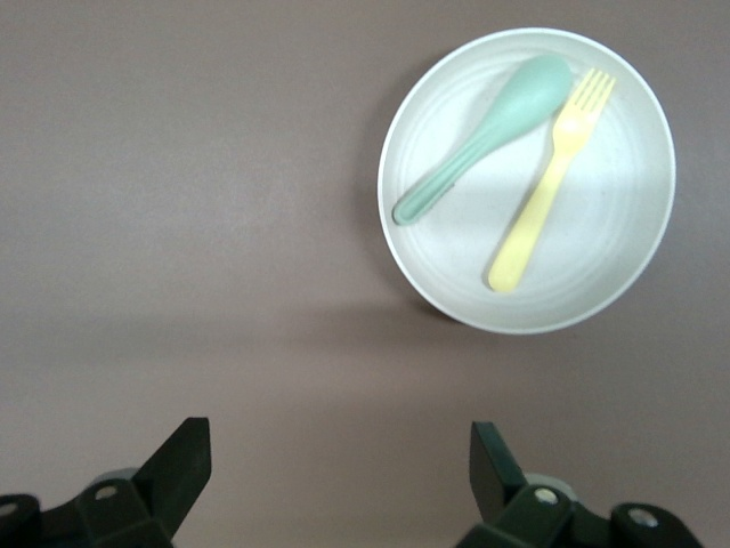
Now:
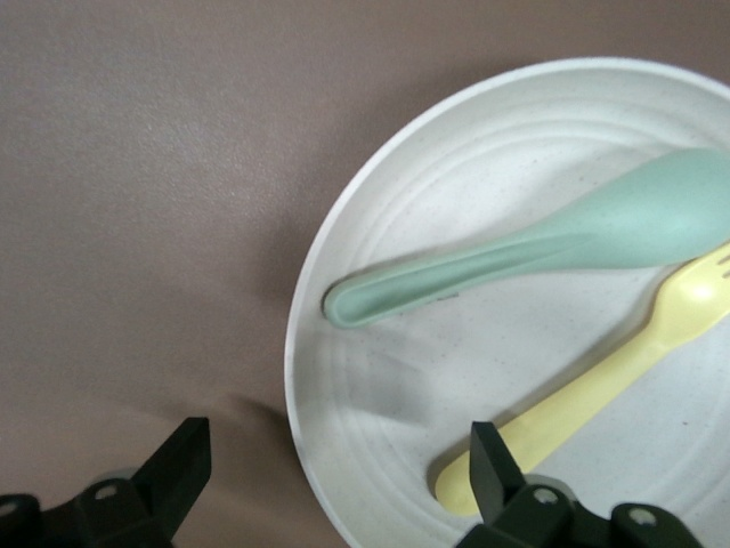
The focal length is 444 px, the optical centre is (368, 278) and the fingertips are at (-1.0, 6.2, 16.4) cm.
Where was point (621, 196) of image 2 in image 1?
[508, 97]
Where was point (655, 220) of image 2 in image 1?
[526, 102]
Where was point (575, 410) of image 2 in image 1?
[539, 213]
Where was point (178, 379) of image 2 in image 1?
[336, 296]
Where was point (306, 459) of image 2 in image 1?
[422, 290]
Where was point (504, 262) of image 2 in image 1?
[468, 157]
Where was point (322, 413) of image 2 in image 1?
[418, 270]
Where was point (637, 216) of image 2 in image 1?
[517, 104]
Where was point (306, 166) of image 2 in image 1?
[353, 160]
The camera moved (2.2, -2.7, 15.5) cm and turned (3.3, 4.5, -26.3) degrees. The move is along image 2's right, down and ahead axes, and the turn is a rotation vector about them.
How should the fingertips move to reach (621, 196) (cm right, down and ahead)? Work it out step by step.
In image 1: (508, 97)
Lens distortion: small
With the camera's turn undone = (508, 97) rotated by (-3.3, -4.5, 26.3) degrees = (526, 199)
Shift in x = 526 − 621 = -95 px
Pixels from centre = 526 − 368 = 158 px
Depth = (focal length × move right − pixels from centre × move ahead) / shift = (444 × 2.2 − 158 × 15.5) / (-95) = (976.8 − 2449) / (-95) = -1472.2 / (-95) = 15.5 cm
Right of the camera = (x − centre x) × depth / focal length = (621 − 368) × 15.5 / 444 = 8.8 cm
Down from the camera = (y − centre y) × depth / focal length = (196 − 278) × 15.5 / 444 = -2.9 cm
Offset = (right, down, depth) − fingertips = (8.8, -2.9, 15.5) − (-1.0, 6.2, 16.4) = (9.8, -9.1, -0.9) cm
Between the fingers? no
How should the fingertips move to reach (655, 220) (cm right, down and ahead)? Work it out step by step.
In image 1: (526, 102)
Lens distortion: small
With the camera's turn undone = (526, 102) rotated by (-3.3, -4.5, 26.3) degrees = (539, 211)
Shift in x = 539 − 655 = -116 px
Pixels from centre = 539 − 368 = 171 px
Depth = (focal length × move right − pixels from centre × move ahead) / shift = (444 × 2.2 − 171 × 15.5) / (-116) = (976.8 − 2650.5) / (-116) = -1673.7 / (-116) = 14.4 cm
Right of the camera = (x − centre x) × depth / focal length = (655 − 368) × 14.4 / 444 = 9.3 cm
Down from the camera = (y − centre y) × depth / focal length = (220 − 278) × 14.4 / 444 = -1.9 cm
Offset = (right, down, depth) − fingertips = (9.3, -1.9, 14.4) − (-1.0, 6.2, 16.4) = (10.3, -8.1, -2.0) cm
Between the fingers? no
